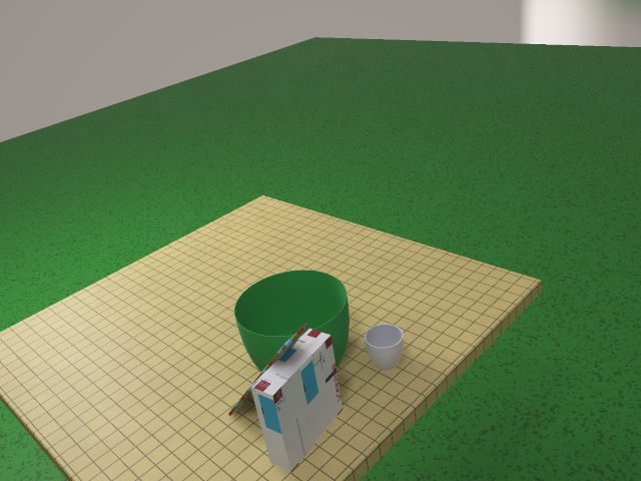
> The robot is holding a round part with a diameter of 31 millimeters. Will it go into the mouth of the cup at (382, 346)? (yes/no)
Yes.
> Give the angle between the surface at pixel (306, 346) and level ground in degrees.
0°.
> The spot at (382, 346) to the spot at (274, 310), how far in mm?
193 millimeters.
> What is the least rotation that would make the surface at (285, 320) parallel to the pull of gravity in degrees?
18°.
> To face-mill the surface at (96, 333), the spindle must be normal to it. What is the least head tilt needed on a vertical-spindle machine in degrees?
0°.
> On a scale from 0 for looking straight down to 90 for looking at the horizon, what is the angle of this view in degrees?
61°.
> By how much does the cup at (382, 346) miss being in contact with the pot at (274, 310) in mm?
26 millimeters.
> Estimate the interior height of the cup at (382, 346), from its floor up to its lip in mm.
45 millimeters.
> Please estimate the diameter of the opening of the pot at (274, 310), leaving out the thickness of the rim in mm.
172 millimeters.
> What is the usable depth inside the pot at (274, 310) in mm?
104 millimeters.
